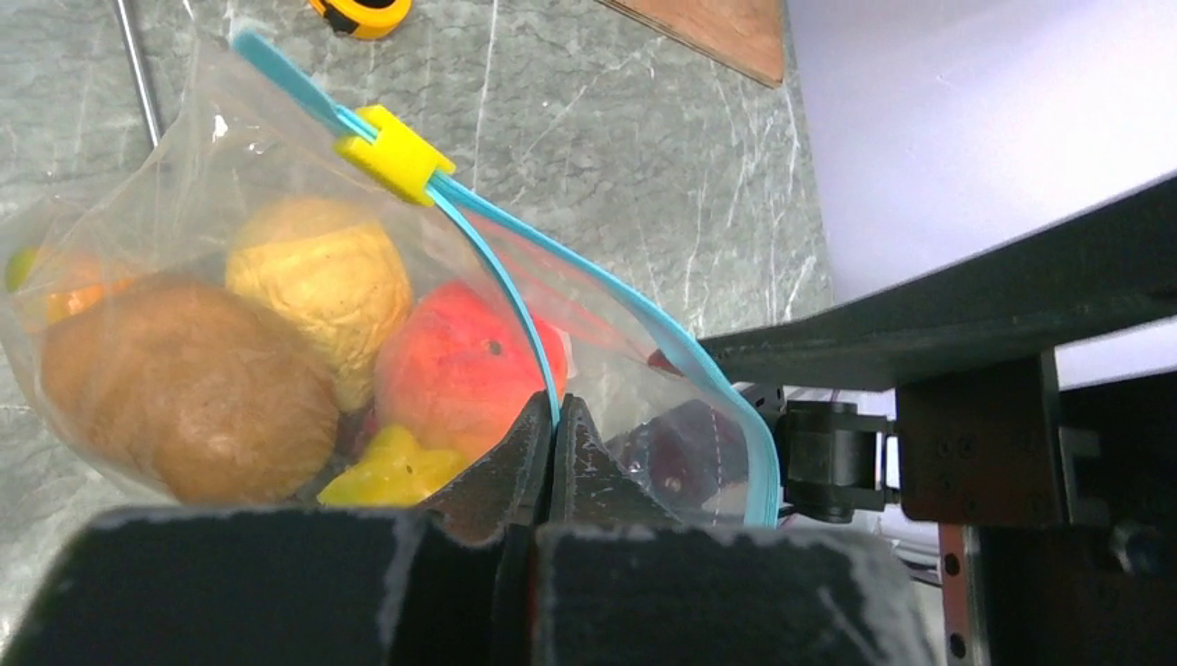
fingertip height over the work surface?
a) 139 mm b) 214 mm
b) 214 mm
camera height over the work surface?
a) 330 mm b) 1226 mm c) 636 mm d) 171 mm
a) 330 mm
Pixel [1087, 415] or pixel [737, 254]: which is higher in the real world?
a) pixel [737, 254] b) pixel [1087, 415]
b) pixel [1087, 415]
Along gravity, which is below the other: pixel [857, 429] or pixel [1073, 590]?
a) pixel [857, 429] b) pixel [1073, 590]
a) pixel [857, 429]
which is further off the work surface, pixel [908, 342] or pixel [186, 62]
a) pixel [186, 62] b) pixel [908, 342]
b) pixel [908, 342]
